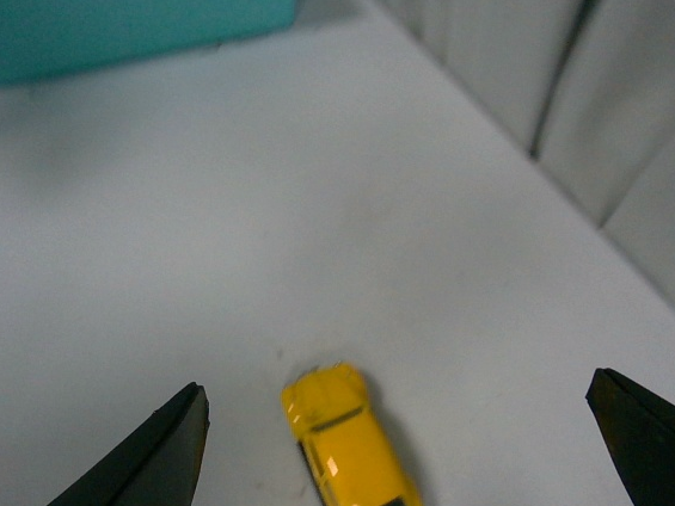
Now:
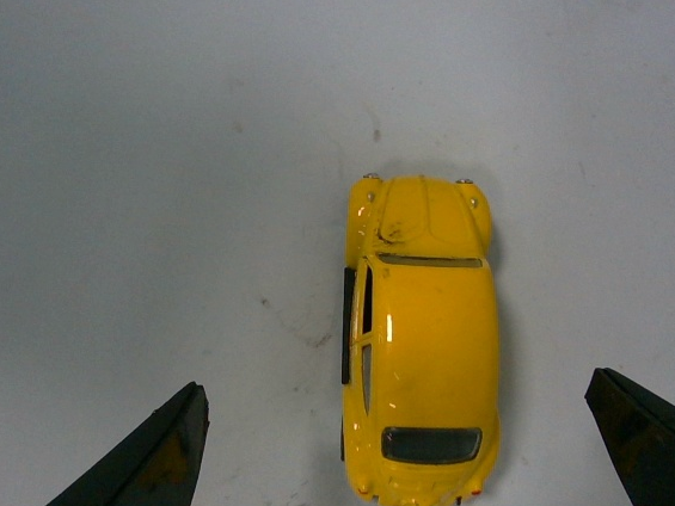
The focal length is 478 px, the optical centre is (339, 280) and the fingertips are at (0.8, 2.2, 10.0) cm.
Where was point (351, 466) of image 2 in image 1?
out of view
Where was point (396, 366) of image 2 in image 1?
[344, 484]
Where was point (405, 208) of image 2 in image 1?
[313, 395]
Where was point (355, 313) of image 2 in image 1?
[312, 467]
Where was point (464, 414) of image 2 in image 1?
[390, 491]
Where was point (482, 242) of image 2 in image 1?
[360, 394]
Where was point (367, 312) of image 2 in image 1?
[318, 463]
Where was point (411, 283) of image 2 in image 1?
[333, 436]
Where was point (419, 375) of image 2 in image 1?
[358, 482]
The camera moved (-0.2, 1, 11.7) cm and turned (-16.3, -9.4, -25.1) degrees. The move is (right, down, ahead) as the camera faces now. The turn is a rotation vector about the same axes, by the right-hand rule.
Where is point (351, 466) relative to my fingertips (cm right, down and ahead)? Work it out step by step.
Match in image 1: out of view, so can't triangulate
Estimated depth ≈ 13.3 cm
Right of the camera = (x − centre x) × depth / focal length = (351 − 339) × 13.3 / 478 = 0.3 cm
Down from the camera = (y − centre y) × depth / focal length = (466 − 280) × 13.3 / 478 = 5.2 cm
Offset = (right, down, depth) − fingertips = (0.3, 5.2, 13.3) − (0.8, 2.2, 10.0) = (-0.5, 3.0, 3.3) cm
Between the fingers? no
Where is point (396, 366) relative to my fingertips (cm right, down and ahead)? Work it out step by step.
Match in image 1: (344, 484)
Lens distortion: small
Without the rotation = (344, 484) rotated by (16.3, 9.4, 25.1) degrees = (365, 342)
Disparity in x = 365 − 396 = -31 px
Pixels from centre = 365 − 339 = 26 px
Depth = (focal length × move right − pixels from centre × move ahead) / disparity = (478 × (-0.2) − 26 × 11.7) / (-31) = (-95.6 − 304.2) / (-31) = -399.8 / (-31) = 12.9 cm
Right of the camera = (x − centre x) × depth / focal length = (396 − 339) × 12.9 / 478 = 1.5 cm
Down from the camera = (y − centre y) × depth / focal length = (366 − 280) × 12.9 / 478 = 2.3 cm
Offset = (right, down, depth) − fingertips = (1.5, 2.3, 12.9) − (0.8, 2.2, 10.0) = (0.7, 0.1, 2.9) cm
Between the fingers? no
